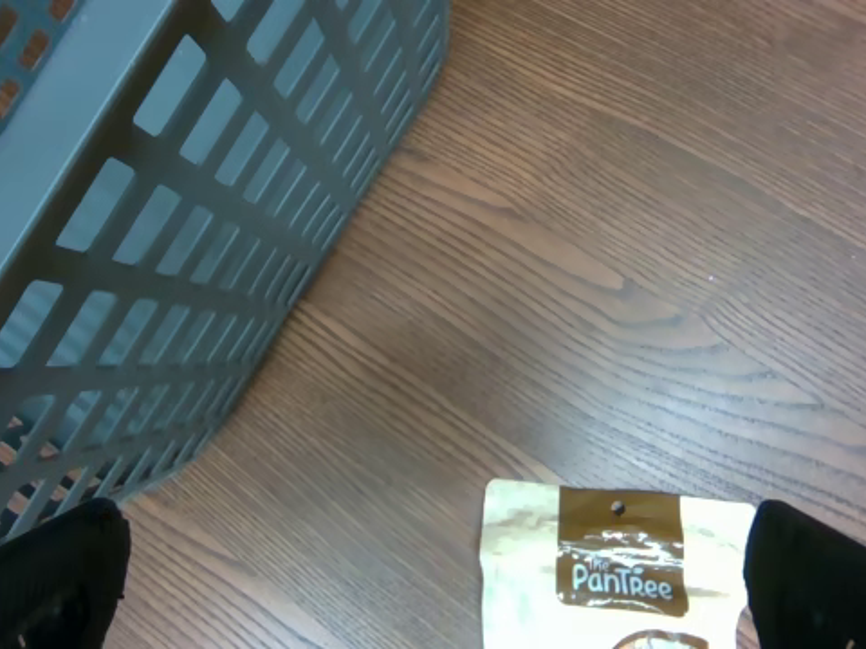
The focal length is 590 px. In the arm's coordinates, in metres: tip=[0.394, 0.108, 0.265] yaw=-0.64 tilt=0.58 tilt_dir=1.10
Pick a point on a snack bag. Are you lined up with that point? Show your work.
Snack bag: at (614, 565)
Spot straight below the gripper: (476, 429)
Gap right in the picture ≈ 0.081 m
Gap up in the picture ≈ -0.077 m
Picture right, in the arm's axes = (cos(yaw), sin(yaw)) = (cos(-0.64), sin(-0.64)) = (0.802, -0.597)
Picture up, in the arm's axes = (-sin(yaw), cos(yaw)) = (0.597, 0.802)
Move = gap right × picture right + gap up × picture up = 0.081 × (0.802, -0.597) + (-0.077) × (0.597, 0.802) = (0.019, -0.110) m
Goal = tip + move = (0.394, 0.108) + (0.019, -0.110) = (0.413, -0.002) m
Length of the move = √(0.019² + (-0.110)²) = 0.112 m
Lined up (within 0.02 m)? 0.112 ≥ 0.02, so no
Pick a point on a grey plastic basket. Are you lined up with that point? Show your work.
Grey plastic basket: at (193, 123)
Spot straight below the gripper: (476, 429)
Gap right in the picture ≈ -0.072 m
Gap up in the picture ≈ 0.097 m
Picture right, in the arm's axes = (cos(yaw), sin(yaw)) = (cos(-0.64), sin(-0.64)) = (0.802, -0.597)
Picture up, in the arm's axes = (-sin(yaw), cos(yaw)) = (0.597, 0.802)
Move = gap right × picture right + gap up × picture up = -0.072 × (0.802, -0.597) + 0.097 × (0.597, 0.802) = (0.000, 0.121) m
Goal = tip + move = (0.394, 0.108) + (0.000, 0.121) = (0.394, 0.229) m
Length of the move = √(0.000² + 0.121²) = 0.121 m
Lined up (within 0.02 m)? 0.121 ≥ 0.02, so no
